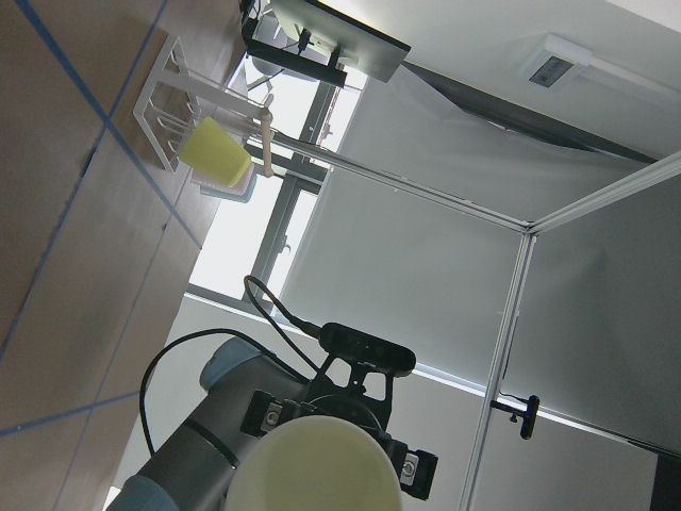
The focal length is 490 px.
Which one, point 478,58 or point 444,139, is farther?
point 444,139

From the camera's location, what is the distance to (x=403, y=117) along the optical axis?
308.3cm

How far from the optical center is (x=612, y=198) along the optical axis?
1.145 m

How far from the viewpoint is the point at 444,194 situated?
4.944 ft

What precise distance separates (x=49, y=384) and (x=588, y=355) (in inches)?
112.28

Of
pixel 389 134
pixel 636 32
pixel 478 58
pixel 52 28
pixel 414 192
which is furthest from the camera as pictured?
pixel 389 134

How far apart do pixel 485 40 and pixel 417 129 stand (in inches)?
25.05

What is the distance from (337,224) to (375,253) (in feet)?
0.883

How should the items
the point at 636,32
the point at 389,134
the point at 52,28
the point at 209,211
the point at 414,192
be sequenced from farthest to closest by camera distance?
the point at 389,134 → the point at 636,32 → the point at 414,192 → the point at 209,211 → the point at 52,28

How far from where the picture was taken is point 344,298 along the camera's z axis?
2709 millimetres

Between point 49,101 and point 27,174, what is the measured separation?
7.5cm

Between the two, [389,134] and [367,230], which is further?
[389,134]

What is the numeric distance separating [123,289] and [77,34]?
1.635ft

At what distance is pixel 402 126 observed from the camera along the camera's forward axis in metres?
3.073

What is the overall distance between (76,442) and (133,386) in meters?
0.271

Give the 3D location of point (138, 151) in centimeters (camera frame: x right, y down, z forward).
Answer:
(-30.4, -16.0, 74.4)

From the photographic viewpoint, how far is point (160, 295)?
1.132 metres

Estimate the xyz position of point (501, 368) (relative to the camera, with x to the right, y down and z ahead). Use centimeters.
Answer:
(45.8, 31.5, 141.2)

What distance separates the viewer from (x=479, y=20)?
2.529m

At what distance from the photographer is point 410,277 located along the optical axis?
277.2 cm

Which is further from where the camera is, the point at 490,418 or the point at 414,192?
the point at 414,192

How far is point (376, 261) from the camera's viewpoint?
2.771 metres

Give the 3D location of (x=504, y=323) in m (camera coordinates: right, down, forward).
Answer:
(0.478, 0.189, 1.444)
